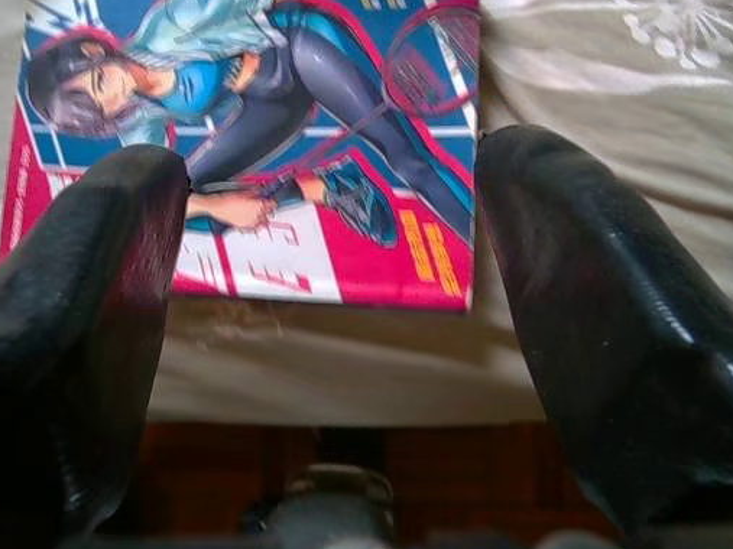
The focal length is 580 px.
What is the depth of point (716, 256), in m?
0.224
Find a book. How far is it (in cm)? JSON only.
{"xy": [310, 87], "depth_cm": 24.9}
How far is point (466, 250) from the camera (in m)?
0.229
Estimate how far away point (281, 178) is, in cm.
24.5
